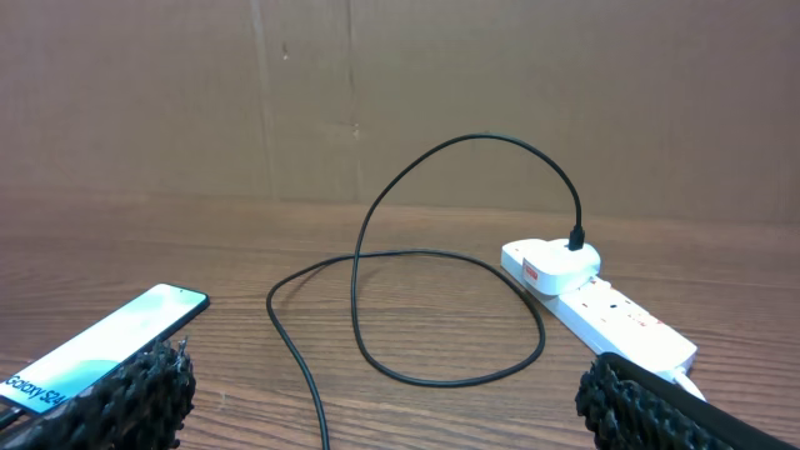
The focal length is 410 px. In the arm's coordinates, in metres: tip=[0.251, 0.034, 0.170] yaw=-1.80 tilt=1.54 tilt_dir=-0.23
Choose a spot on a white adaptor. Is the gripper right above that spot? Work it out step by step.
White adaptor: at (556, 270)
Where the gripper would land: below the image
Gap right in the image ≈ 0.142 m
Gap up in the image ≈ 0.244 m
Image right, in the arm's axes = (cos(yaw), sin(yaw)) = (cos(-1.80), sin(-1.80)) = (-0.227, -0.974)
Image up, in the arm's axes = (-sin(yaw), cos(yaw)) = (0.974, -0.227)
Move = gap right * image right + gap up * image up = 0.142 * (-0.227, -0.974) + 0.244 * (0.974, -0.227) = (0.205, -0.194) m
Goal = tip + move = (0.251, 0.034) + (0.205, -0.194) = (0.456, -0.160) m
Length of the move = sqrt(0.205^2 + (-0.194)^2) = 0.282 m
Lined up (within 0.02 m)? 0.282 >= 0.02, so no
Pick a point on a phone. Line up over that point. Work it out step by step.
Phone: at (159, 311)
Where the gripper would land: below the image
Gap right in the image ≈ -0.239 m
Gap up in the image ≈ 0.245 m
Image right, in the arm's axes = (cos(yaw), sin(yaw)) = (cos(-1.80), sin(-1.80)) = (-0.227, -0.974)
Image up, in the arm's axes = (-sin(yaw), cos(yaw)) = (0.974, -0.227)
Move = gap right * image right + gap up * image up = -0.239 * (-0.227, -0.974) + 0.245 * (0.974, -0.227) = (0.293, 0.177) m
Goal = tip + move = (0.251, 0.034) + (0.293, 0.177) = (0.544, 0.211) m
Length of the move = sqrt(0.293^2 + 0.177^2) = 0.342 m
Already lined up (within 0.02 m)? 0.342 >= 0.02, so no
